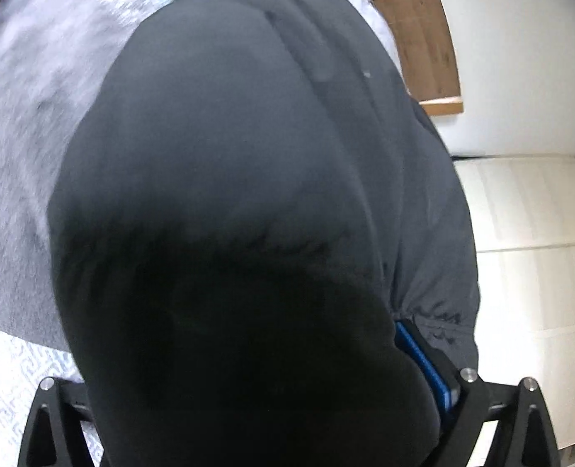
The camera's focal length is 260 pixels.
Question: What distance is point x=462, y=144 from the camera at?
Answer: ~148.3cm.

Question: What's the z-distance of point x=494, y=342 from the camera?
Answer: ~97.9cm.

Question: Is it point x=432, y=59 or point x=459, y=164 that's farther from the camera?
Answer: Point x=459, y=164.

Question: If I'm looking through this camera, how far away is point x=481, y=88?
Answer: ~103.8cm.

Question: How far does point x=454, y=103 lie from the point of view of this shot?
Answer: ~116.4cm.

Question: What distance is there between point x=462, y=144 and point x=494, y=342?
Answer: ~138.2cm.

